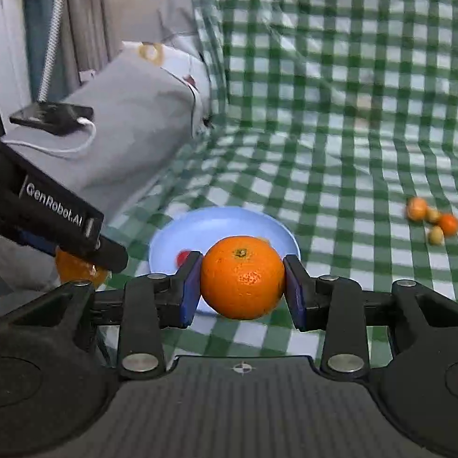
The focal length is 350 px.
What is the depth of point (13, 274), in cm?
34.4
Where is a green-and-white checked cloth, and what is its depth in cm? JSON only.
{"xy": [369, 82], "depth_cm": 73.5}
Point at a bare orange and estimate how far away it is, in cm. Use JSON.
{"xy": [242, 276], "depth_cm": 12.0}
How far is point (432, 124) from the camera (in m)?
0.723
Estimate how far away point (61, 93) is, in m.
0.950
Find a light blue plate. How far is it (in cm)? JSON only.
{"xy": [201, 228], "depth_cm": 51.5}
